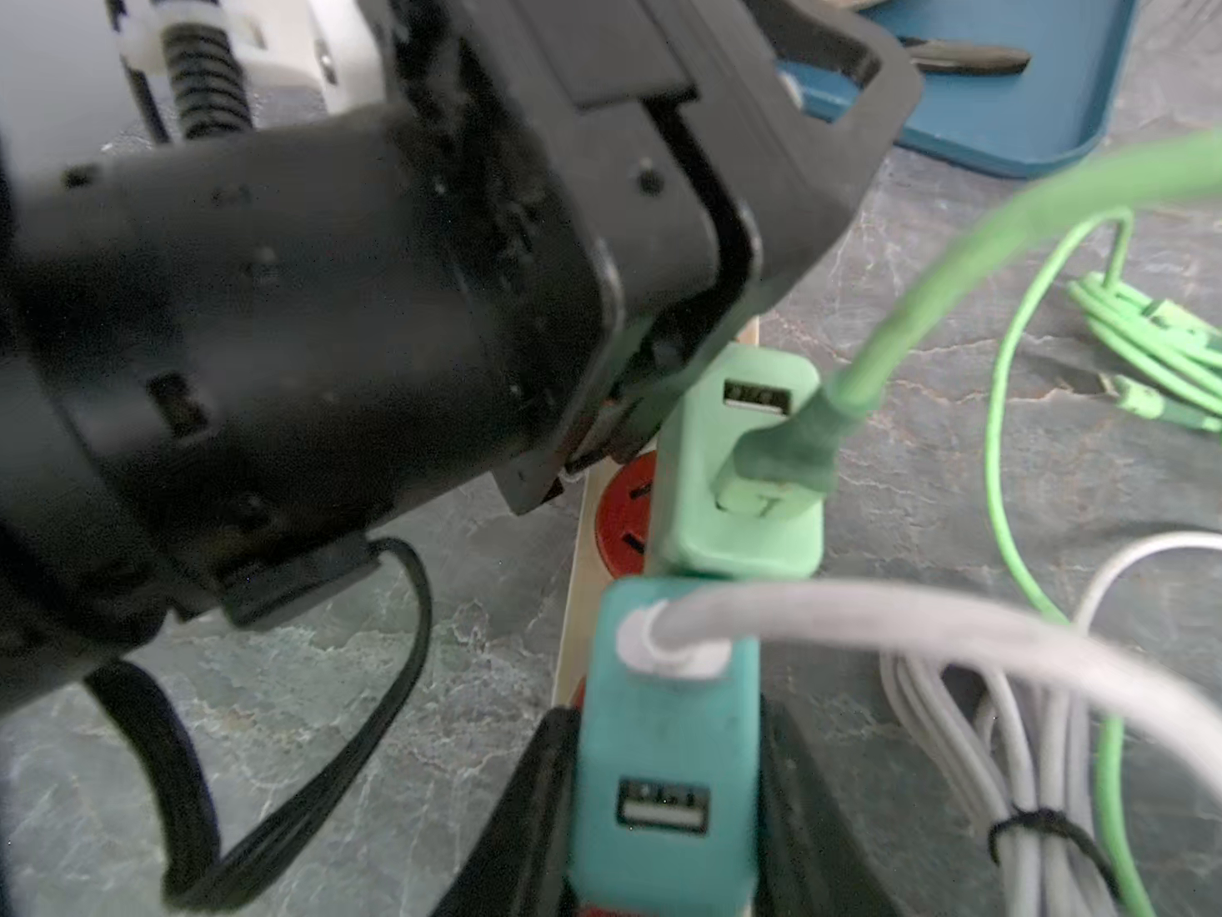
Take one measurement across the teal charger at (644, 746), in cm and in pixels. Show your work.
Real size ~ 2.4 cm
Opposite edges: (579, 745), (759, 749)
Size in pixels = sqrt((759 - 579)**2 + (749 - 745)**2) = 180 px
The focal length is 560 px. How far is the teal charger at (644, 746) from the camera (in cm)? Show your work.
Depth = focal length * real size / size in pixels = 560 * 2.4 / 180 = 7.5 cm
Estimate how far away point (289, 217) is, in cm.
6.5
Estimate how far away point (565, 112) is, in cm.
5.4
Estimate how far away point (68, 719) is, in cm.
15.4
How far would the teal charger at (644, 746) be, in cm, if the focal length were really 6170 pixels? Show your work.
Depth = focal length * real size / size in pixels = 6170 * 2.4 / 180 = 82.3 cm
